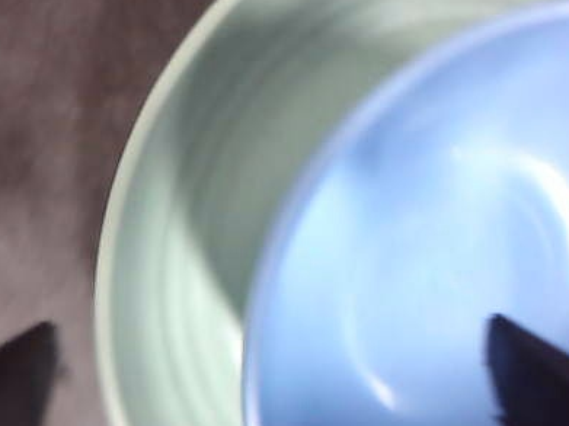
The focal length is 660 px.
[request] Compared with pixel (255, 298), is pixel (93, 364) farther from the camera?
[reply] yes
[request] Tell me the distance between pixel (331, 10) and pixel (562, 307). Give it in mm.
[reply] 102 mm
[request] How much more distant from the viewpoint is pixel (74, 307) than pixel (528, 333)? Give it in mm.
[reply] 52 mm
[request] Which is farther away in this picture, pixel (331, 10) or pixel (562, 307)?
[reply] pixel (562, 307)
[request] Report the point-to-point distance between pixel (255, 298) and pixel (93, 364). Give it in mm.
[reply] 68 mm
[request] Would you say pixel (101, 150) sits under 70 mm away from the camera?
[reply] no
